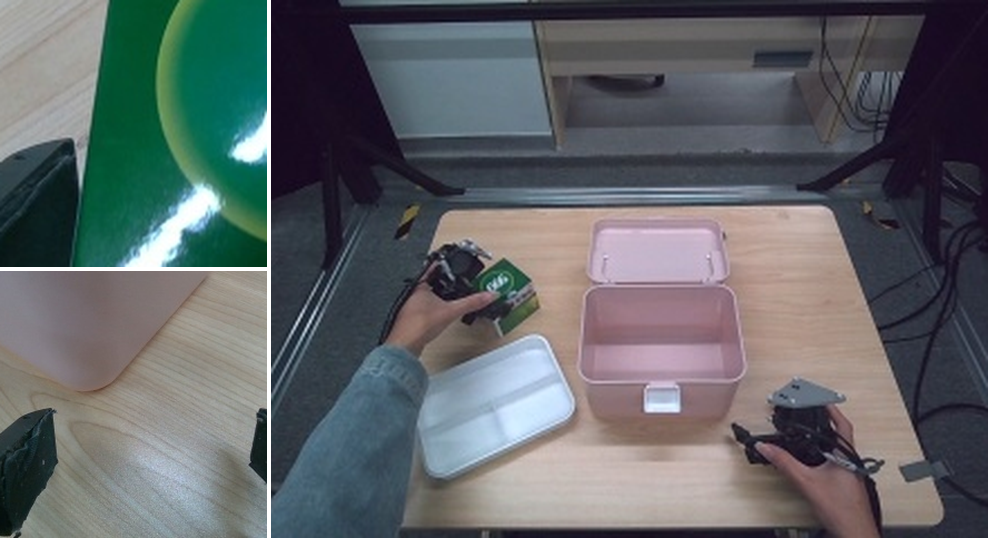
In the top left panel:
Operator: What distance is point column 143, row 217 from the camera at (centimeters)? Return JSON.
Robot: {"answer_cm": 7.2}
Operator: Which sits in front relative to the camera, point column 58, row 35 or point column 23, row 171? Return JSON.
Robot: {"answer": "point column 23, row 171"}
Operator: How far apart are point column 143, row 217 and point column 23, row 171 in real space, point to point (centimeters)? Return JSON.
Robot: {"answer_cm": 2.3}
